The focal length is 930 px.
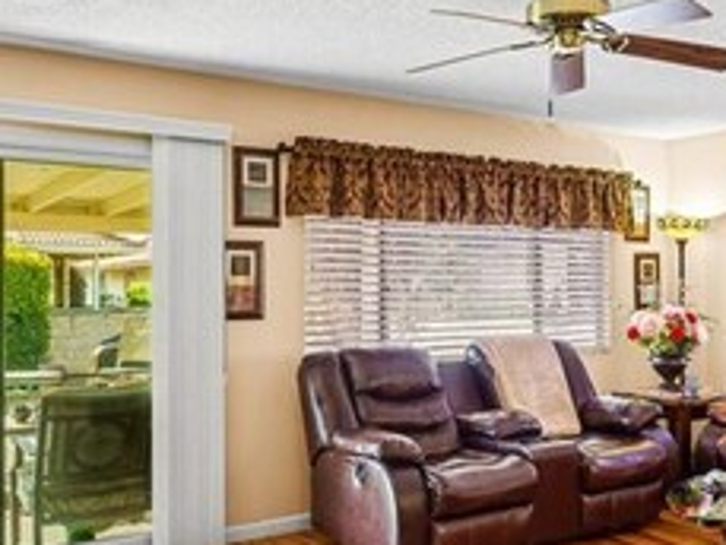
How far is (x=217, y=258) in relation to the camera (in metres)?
4.98

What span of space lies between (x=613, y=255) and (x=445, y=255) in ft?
4.80

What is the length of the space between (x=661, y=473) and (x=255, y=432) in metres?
2.32

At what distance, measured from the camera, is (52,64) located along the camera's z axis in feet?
15.4

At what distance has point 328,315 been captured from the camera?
5.43 m

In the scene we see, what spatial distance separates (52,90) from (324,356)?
1.89 metres

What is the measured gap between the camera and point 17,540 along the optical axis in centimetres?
467

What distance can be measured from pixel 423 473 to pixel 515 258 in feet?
7.17

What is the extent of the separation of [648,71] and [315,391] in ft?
8.03

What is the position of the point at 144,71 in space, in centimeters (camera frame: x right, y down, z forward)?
(-109, -102, 491)

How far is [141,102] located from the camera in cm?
489

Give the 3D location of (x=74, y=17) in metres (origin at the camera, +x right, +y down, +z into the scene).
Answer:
(-1.20, -1.07, 4.13)

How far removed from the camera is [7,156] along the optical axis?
4623 millimetres

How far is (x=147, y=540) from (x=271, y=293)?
4.78 feet

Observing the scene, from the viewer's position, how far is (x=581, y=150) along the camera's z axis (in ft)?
21.2

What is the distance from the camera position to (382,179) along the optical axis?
5.46 meters

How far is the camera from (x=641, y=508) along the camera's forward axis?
506 cm

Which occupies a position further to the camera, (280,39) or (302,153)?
(302,153)

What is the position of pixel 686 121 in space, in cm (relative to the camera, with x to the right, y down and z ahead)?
(222, -102, 615)

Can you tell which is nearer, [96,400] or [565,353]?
[96,400]

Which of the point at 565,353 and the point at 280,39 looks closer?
the point at 280,39
